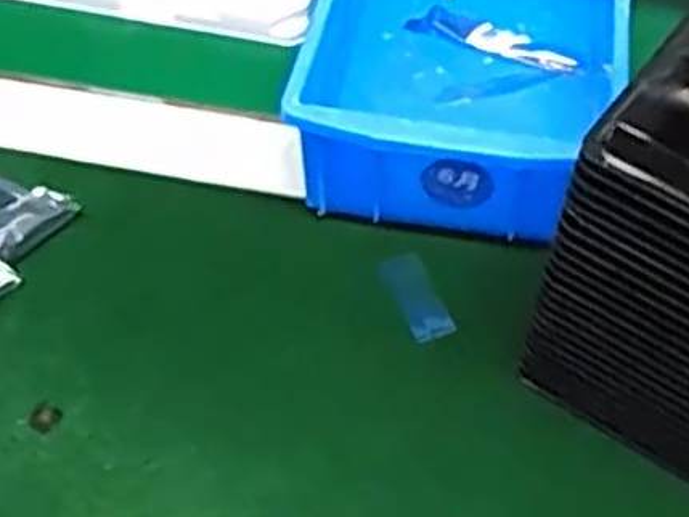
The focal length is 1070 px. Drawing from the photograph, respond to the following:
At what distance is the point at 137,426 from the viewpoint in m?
0.407

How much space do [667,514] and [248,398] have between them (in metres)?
0.163

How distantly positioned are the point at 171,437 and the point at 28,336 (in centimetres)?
7.3

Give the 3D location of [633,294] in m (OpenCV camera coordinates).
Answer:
(0.097, 0.012, 0.352)

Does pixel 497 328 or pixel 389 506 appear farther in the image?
pixel 497 328

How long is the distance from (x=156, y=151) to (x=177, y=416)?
0.154m

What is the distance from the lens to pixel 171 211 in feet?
1.533

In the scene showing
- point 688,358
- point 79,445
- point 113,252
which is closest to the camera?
point 688,358

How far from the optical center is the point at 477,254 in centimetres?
45.6

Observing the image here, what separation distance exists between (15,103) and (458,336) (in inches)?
9.70

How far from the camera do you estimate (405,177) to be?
1.425 feet

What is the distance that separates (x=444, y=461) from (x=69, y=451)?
13.7 centimetres

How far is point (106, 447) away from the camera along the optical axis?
0.400m

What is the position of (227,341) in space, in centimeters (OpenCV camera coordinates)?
(-4.6, 3.3, 43.1)

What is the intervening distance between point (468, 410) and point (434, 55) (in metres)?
0.193

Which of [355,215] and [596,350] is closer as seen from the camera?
[596,350]

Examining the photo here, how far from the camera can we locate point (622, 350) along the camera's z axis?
1.226 feet

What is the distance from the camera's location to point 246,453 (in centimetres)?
40.0

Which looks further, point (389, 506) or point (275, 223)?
point (275, 223)

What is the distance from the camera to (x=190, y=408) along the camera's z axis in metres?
0.411

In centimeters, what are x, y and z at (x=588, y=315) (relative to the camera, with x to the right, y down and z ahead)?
(8.6, 2.0, 37.1)

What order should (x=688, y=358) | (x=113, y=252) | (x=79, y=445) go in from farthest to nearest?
(x=113, y=252) > (x=79, y=445) > (x=688, y=358)

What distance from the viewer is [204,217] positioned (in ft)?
1.523
